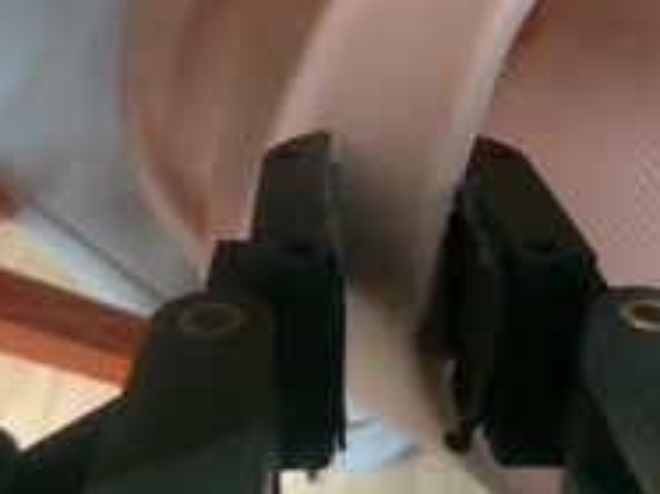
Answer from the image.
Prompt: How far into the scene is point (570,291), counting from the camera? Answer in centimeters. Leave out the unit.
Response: 8.1

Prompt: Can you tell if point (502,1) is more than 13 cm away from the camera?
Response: no

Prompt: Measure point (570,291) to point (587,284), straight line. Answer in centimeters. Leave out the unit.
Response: 0.2

